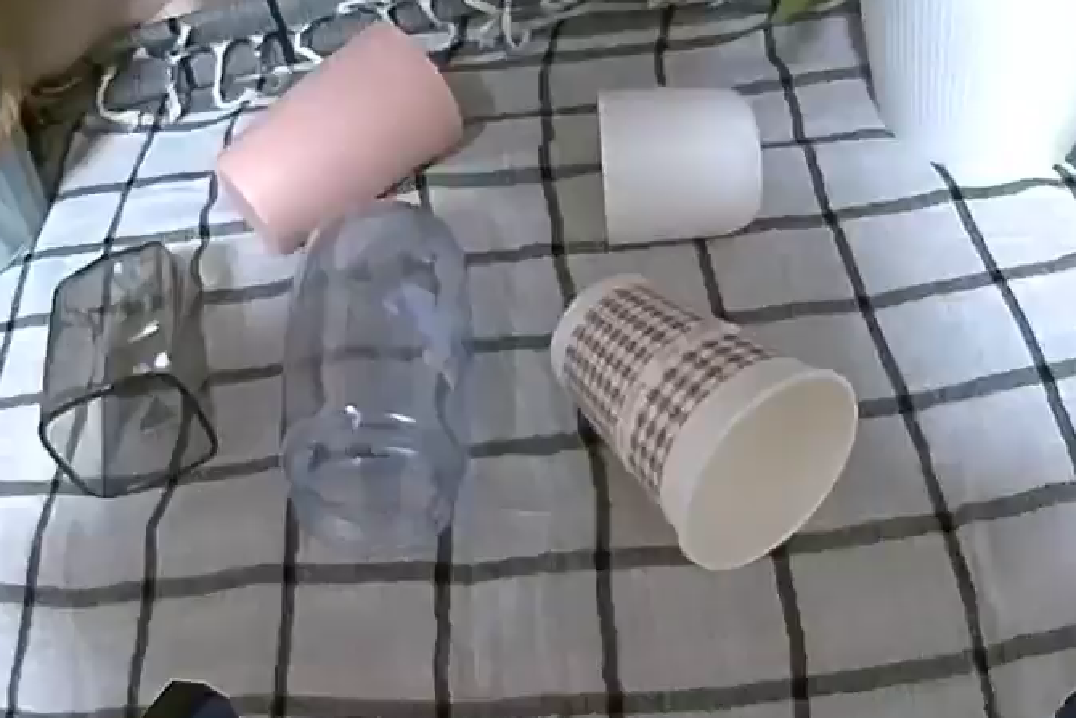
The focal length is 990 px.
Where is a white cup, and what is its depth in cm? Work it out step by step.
Location: (681, 163)
Endpoints: (600, 168), (762, 157)
Size in pixels = sqrt((762 - 600)^2 + (168 - 157)^2) = 162 px
Physical size: about 6.6 cm
Distance from the camera = focal length * physical size / size in pixels = 990 * 6.6 / 162 = 40.3 cm
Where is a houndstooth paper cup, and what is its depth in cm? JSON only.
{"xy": [702, 412], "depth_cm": 29.0}
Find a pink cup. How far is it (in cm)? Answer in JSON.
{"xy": [341, 146], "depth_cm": 42.4}
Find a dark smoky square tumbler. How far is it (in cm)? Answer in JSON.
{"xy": [127, 371], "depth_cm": 33.7}
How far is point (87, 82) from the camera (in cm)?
52.3
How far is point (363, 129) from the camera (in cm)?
42.6
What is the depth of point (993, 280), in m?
0.397
